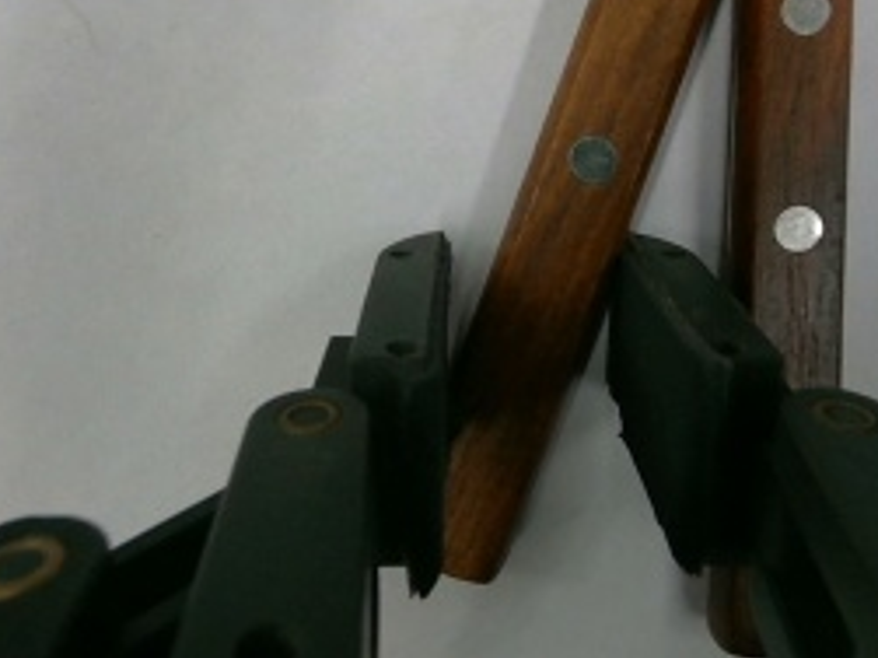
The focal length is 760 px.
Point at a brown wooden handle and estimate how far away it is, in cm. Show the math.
Pixel: (533, 327)
Opposite edges: (520, 198), (625, 237)
Size in pixels = √((625 − 520)² + (237 − 198)²) = 112 px
Real size ≈ 1.5 cm
Depth = focal length × real size / size in pixels = 760 × 1.5 / 112 = 10.2 cm
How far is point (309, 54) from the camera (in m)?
0.106
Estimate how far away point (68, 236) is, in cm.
11.2
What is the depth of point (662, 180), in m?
0.105
